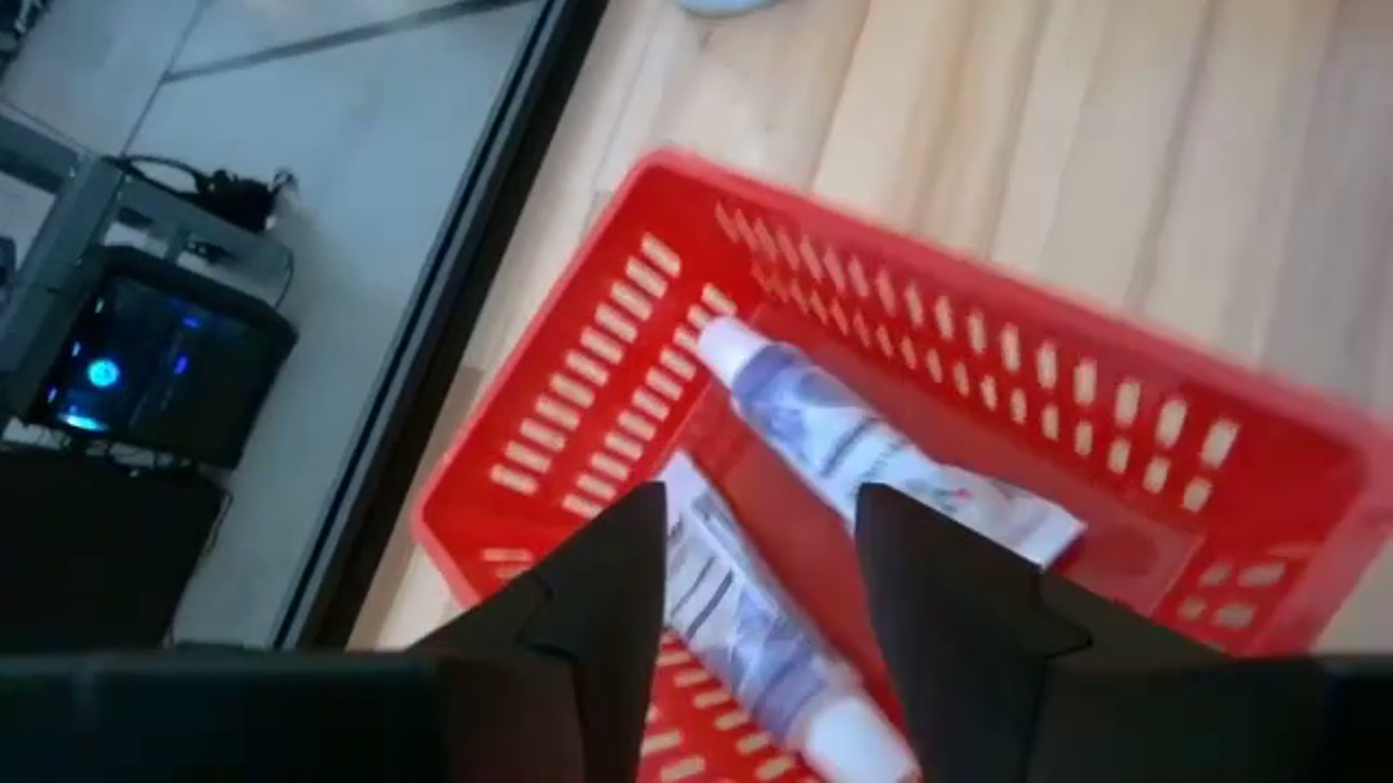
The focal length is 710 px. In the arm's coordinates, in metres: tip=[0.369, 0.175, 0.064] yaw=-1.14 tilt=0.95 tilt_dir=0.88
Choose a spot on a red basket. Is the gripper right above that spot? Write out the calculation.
Red basket: pixel (1211, 468)
Where the gripper would land: (897, 594)
Offset right in the image ≈ 0.062 m
Offset up in the image ≈ 0.009 m
Image right, in the arm's axes = (cos(yaw), sin(yaw)) = (cos(-1.14), sin(-1.14)) = (0.418, -0.909)
Image up, in the arm's axes = (-sin(yaw), cos(yaw)) = (0.909, 0.418)
Move = offset right × image right + offset up × image up = 0.062 × (0.418, -0.909) + 0.009 × (0.909, 0.418) = (0.034, -0.053) m
New position = tip + move = (0.369, 0.175) + (0.034, -0.053) = (0.403, 0.122) m
Length of the move = √(0.034² + (-0.053)²) = 0.063 m
Lined up (within 0.02 m)? 0.063 ≥ 0.02, so no
